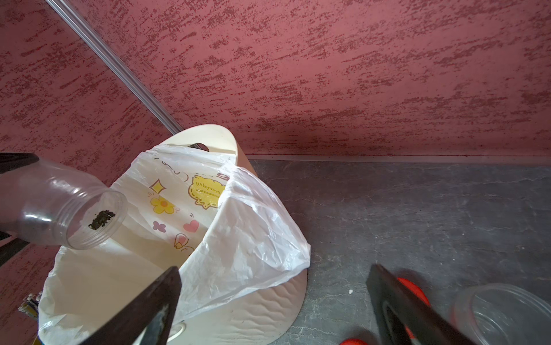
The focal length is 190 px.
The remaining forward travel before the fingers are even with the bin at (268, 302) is 3.6 in.
